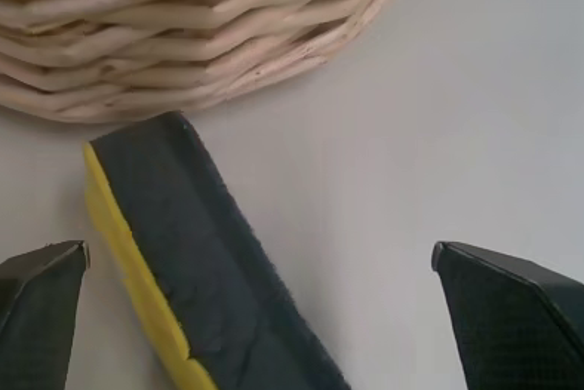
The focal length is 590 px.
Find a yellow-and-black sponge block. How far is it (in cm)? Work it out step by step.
Pixel: (214, 301)
Opposite edges: (149, 337), (270, 264)
Size in the image = sqrt((270 - 149)^2 + (337 - 264)^2) = 141 px
Actual size ≈ 3.0 cm
Depth = focal length * actual size / size in the image = 590 * 3.0 / 141 = 12.6 cm
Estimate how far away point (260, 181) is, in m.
0.155
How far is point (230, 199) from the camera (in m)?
0.124
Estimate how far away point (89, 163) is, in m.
0.120
